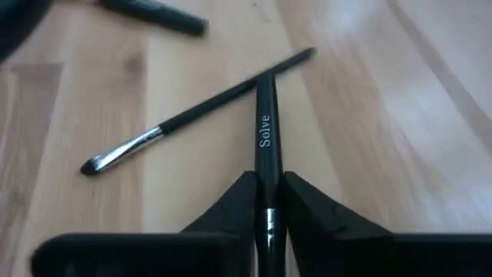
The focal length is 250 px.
<question>find the forward offset of the silver ferrule at pixel (137, 144) from the fingertips along the gripper's axis
(Unit: centimeters) Round it.</question>
<answer>It's 1 centimetre.</answer>
<question>Whether the silver ferrule at pixel (137, 144) is to the gripper's right. True or false?</question>
<answer>False</answer>
<question>Which horizontal and vertical shift centers the end effector on the handle at pixel (265, 142) in centimeters? Round it.</question>
<answer>You'd go 0 centimetres left and 2 centimetres up.</answer>
<question>From this vantage point, how far off is the handle at pixel (265, 142) in centimeters? Round it.</question>
<answer>That's 11 centimetres.</answer>
